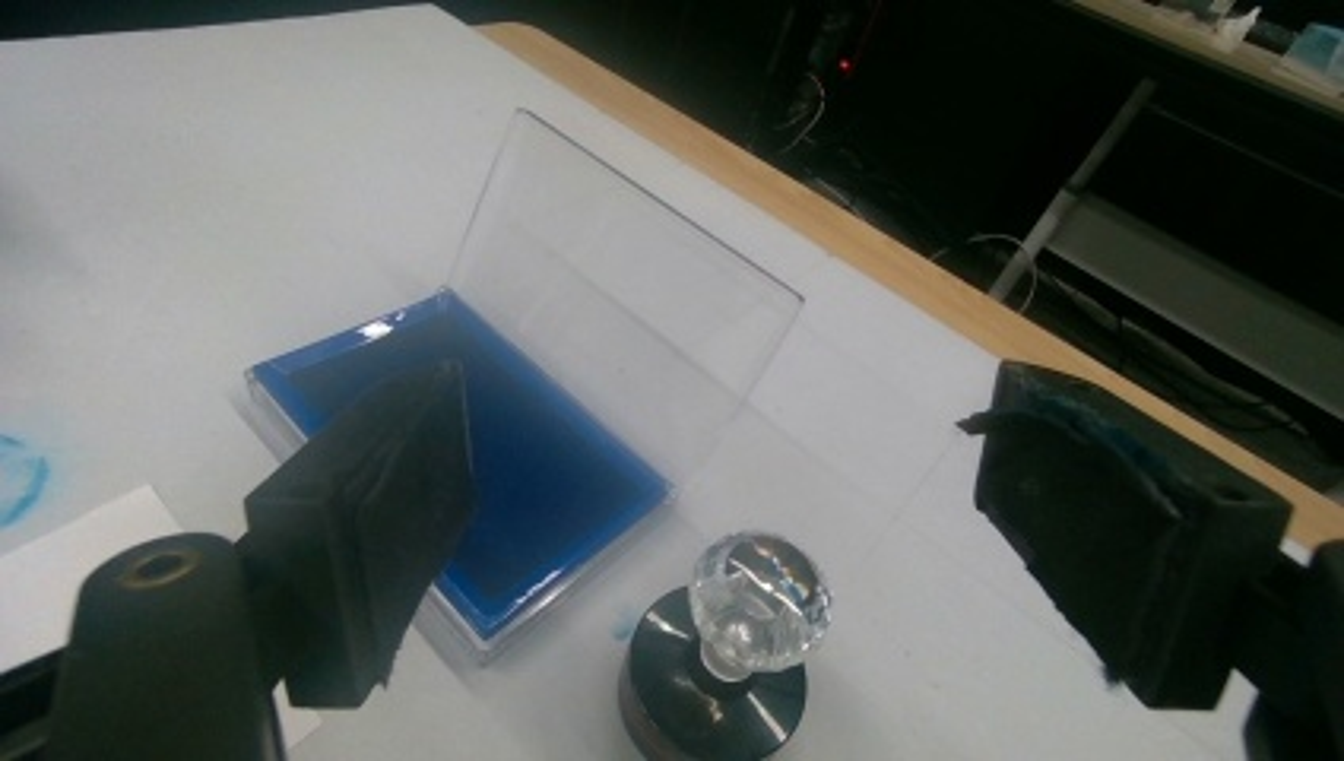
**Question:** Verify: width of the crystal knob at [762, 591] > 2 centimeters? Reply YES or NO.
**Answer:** YES

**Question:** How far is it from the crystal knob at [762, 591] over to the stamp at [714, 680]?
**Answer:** 4.2 centimeters

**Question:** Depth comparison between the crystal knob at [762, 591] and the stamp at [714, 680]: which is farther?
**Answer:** the stamp

